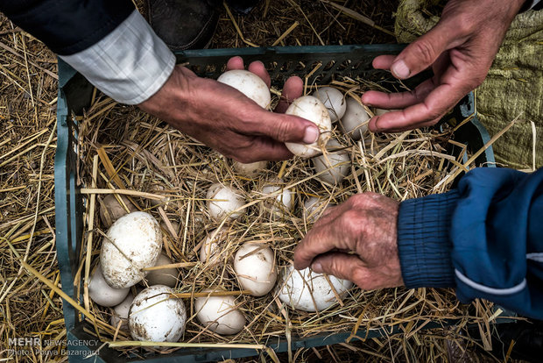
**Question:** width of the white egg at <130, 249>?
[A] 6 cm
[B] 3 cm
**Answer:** A

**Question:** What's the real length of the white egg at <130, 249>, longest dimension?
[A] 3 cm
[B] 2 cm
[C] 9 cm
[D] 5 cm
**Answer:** C

